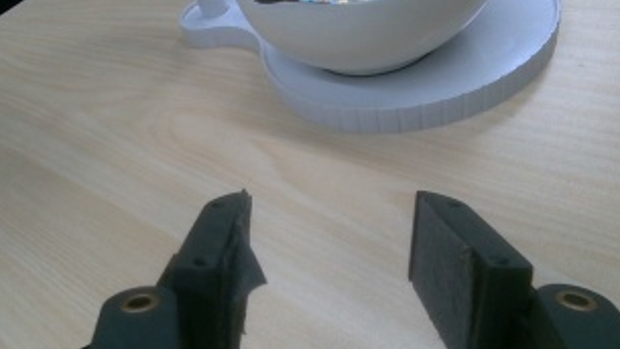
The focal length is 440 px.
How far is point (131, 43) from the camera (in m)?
0.37
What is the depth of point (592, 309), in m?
0.07
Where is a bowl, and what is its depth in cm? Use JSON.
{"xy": [356, 11], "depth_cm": 17.6}
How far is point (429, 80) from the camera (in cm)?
21.5
